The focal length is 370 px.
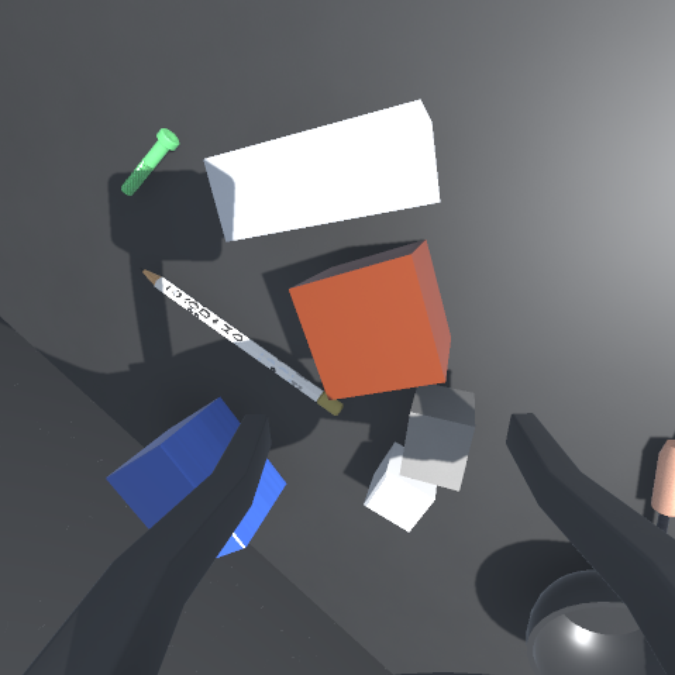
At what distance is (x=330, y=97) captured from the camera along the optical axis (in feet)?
0.510

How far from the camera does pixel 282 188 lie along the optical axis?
0.136 metres

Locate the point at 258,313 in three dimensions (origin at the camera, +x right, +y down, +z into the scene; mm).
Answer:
(-42, -13, 204)

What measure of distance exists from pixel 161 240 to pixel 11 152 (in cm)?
10.3

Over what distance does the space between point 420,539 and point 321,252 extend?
0.177 m

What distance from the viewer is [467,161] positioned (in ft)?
0.481

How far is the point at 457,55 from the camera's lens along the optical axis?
0.446 ft

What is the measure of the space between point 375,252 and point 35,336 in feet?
0.813

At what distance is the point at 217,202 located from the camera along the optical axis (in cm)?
14.6

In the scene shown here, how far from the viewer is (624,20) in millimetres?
117

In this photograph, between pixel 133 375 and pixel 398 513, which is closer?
pixel 398 513

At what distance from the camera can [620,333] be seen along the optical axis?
0.490 ft

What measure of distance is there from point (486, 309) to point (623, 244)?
0.056 metres

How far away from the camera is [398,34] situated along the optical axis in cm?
14.0

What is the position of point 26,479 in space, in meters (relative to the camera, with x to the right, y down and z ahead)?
(-0.396, 0.181, 0.501)
